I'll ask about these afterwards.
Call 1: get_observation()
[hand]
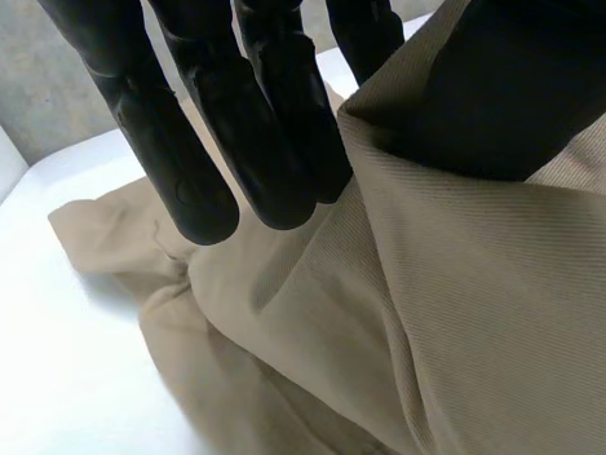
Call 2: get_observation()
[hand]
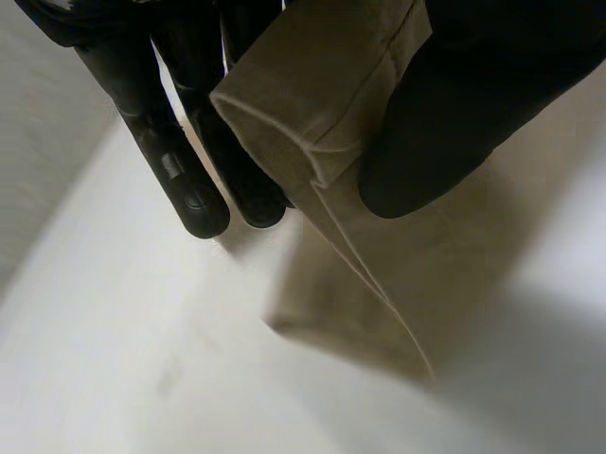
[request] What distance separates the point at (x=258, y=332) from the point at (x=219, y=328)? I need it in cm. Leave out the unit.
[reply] 4.2
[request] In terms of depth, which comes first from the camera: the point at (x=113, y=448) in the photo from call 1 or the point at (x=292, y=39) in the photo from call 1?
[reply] point at (x=292, y=39) in the photo from call 1
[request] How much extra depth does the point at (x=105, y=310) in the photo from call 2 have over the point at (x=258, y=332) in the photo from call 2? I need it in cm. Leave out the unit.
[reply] 15.7
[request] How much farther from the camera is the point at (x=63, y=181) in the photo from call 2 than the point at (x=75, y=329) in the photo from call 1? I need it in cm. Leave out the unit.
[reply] 35.6
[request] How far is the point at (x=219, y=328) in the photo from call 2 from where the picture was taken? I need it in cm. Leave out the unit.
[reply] 28.7
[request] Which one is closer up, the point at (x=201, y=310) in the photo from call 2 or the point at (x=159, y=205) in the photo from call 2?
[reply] point at (x=201, y=310) in the photo from call 2
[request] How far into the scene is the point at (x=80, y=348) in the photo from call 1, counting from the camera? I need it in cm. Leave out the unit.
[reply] 31.9
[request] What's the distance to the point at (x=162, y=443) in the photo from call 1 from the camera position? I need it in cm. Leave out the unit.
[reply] 23.3
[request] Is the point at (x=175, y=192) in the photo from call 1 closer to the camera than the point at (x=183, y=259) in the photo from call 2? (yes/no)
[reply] Yes
